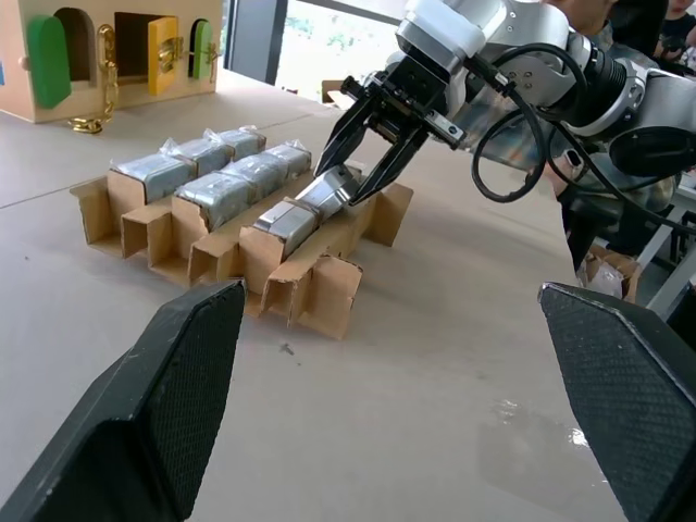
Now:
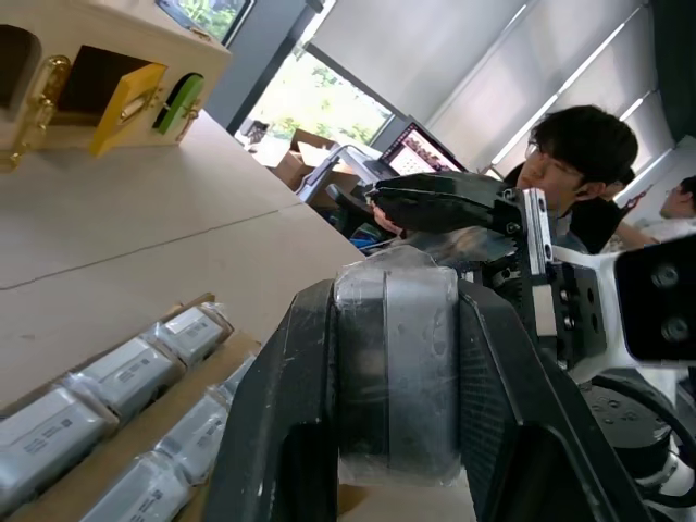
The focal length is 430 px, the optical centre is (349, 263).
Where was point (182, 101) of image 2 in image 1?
[200, 46]
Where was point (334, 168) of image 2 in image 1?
hidden
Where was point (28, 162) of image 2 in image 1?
[117, 116]
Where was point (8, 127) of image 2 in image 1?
[94, 92]
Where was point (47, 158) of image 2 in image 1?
[127, 112]
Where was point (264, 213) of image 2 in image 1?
[301, 116]
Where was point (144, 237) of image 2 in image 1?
hidden
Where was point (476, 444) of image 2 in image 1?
on the gripper
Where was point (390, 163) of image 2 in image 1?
hidden
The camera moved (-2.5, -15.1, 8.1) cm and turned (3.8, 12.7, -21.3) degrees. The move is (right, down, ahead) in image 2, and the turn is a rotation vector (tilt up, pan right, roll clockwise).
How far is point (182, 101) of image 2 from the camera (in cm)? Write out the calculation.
Same point in image 1: (200, 46)
Lens distortion: small
Without the rotation = (200, 46) rotated by (-3.8, -12.7, 21.3) degrees = (186, 5)
Shift in y = 5 − 101 = -96 px
Pixels from centre = 5 − 263 = -258 px
Depth = (focal length × move down − pixels from centre × move ahead) ÷ shift = (430 × (-15.1) − (-258) × 8.1) ÷ (-96) = (-6493 − (-2089.8)) ÷ (-96) = -4403.2 ÷ (-96) = 45.9 cm
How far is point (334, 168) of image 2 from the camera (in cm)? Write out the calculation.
Same point in image 1: hidden, so can't triangulate
Depth ≈ 138.8 cm
